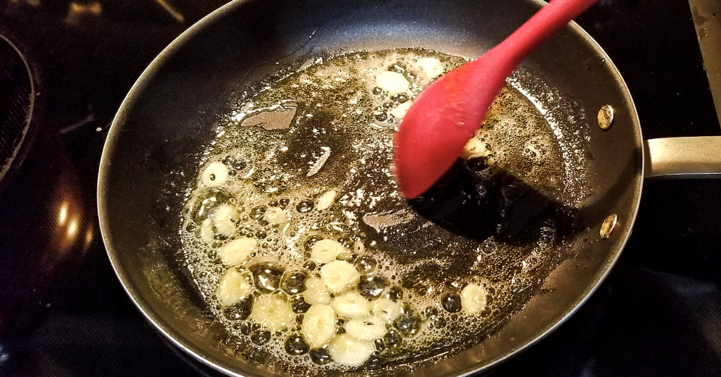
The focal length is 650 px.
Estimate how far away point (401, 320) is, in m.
0.302
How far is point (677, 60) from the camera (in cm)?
38.9
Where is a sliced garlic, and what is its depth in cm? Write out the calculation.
Position in the image: (349, 349)
Opposite edges: (328, 348), (374, 350)
Span in the image = sqrt((374 - 328)**2 + (350 - 348)**2) = 46 px
True span ~ 2.1 cm
Depth = focal length * true span / span in the image = 650 * 2.1 / 46 = 29.7 cm
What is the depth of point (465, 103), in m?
0.309
